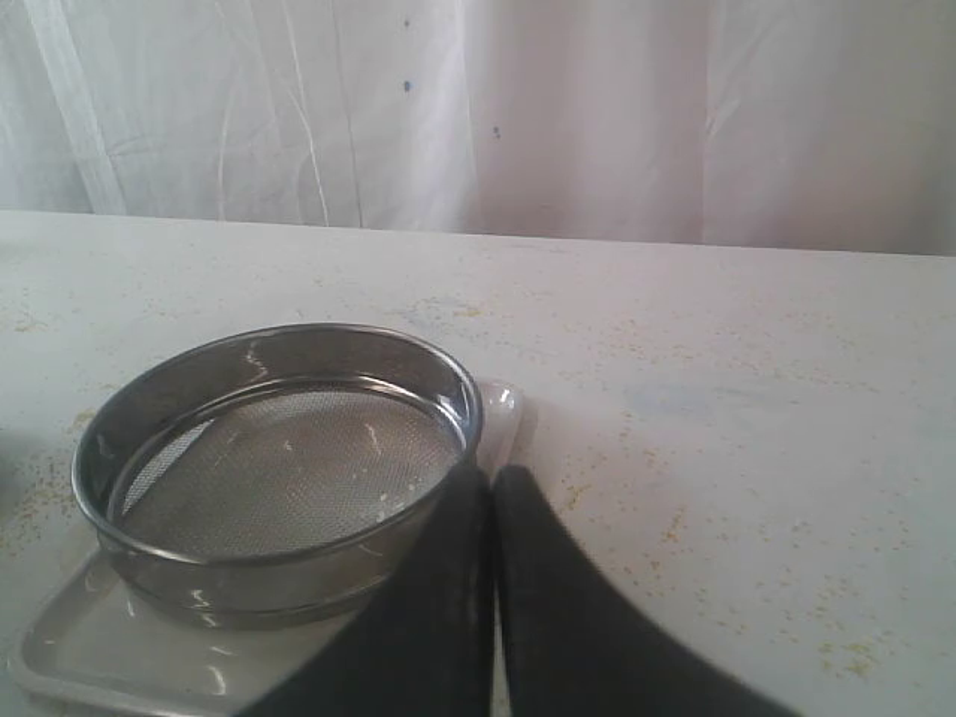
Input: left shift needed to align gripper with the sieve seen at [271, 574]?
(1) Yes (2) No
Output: 1
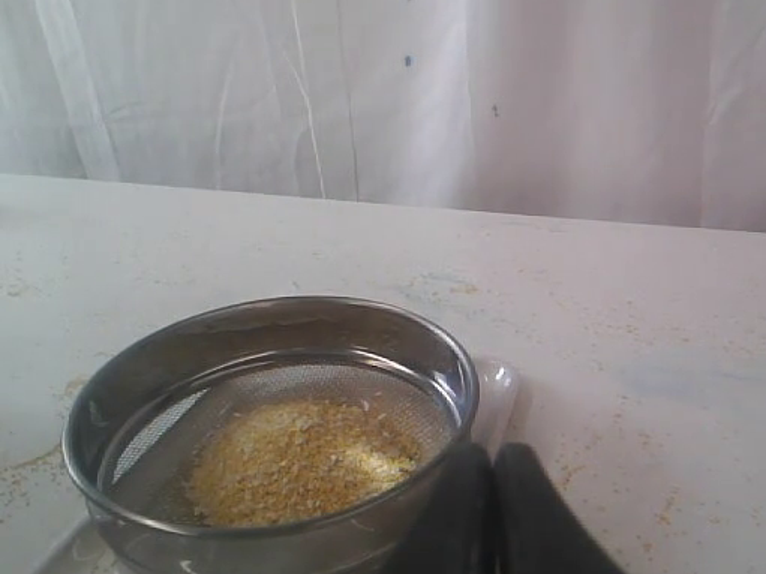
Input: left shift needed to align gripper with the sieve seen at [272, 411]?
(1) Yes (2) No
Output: 1
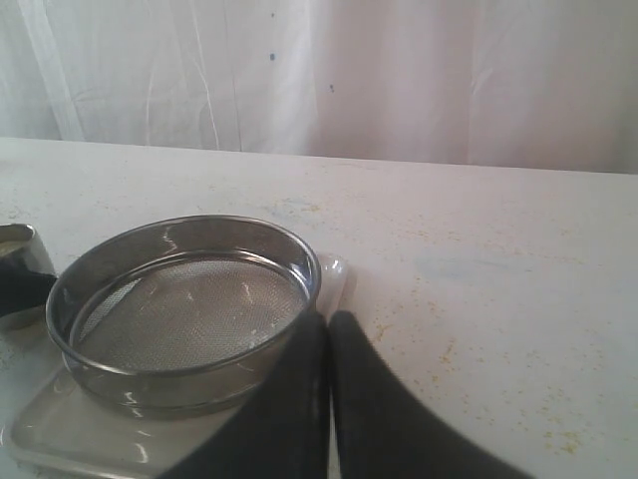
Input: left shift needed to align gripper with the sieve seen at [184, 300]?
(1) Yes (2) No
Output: 1
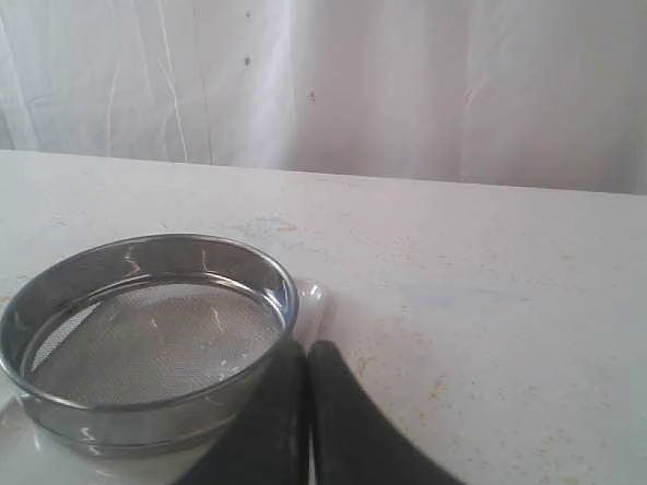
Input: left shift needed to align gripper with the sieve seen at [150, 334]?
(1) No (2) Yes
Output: 2
